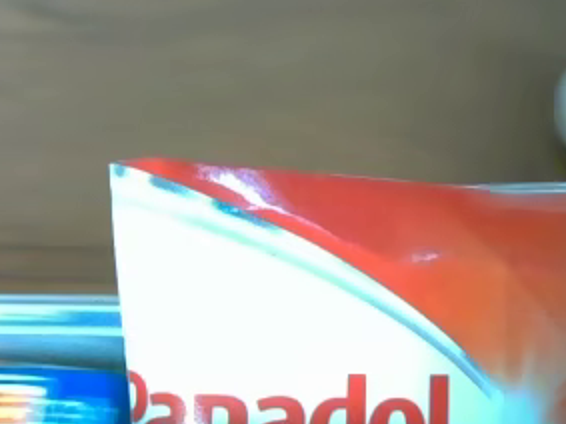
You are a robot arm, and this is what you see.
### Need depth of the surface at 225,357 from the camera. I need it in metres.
Close to 0.070 metres.

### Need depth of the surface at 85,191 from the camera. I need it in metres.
Close to 0.410 metres.

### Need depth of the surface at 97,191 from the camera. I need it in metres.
Close to 0.407 metres.

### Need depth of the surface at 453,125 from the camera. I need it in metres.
Close to 0.351 metres.

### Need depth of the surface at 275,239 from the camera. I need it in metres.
Close to 0.071 metres.

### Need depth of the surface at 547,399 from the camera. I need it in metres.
Close to 0.064 metres.

